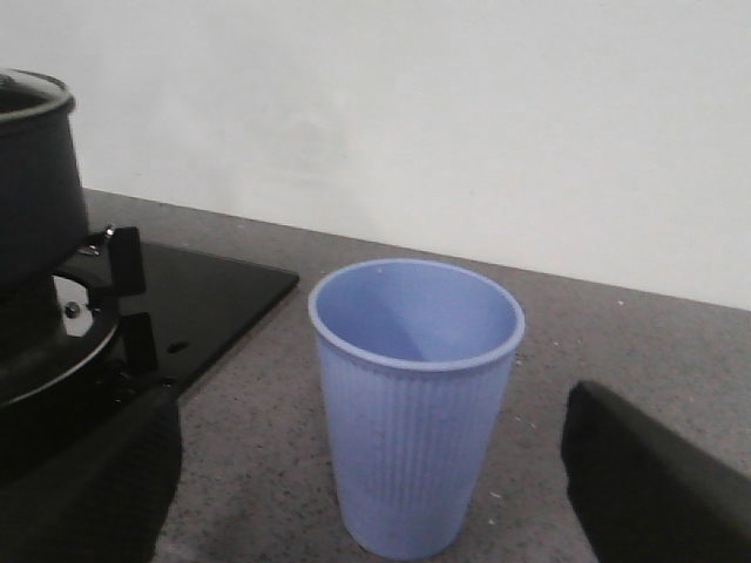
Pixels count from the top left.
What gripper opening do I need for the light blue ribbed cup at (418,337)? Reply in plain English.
It's about 6.7 cm across.
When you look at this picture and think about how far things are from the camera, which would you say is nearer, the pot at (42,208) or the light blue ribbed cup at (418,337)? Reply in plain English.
The light blue ribbed cup is in front.
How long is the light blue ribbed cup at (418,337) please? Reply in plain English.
I'd put the light blue ribbed cup at (418,337) at 12.2 cm.
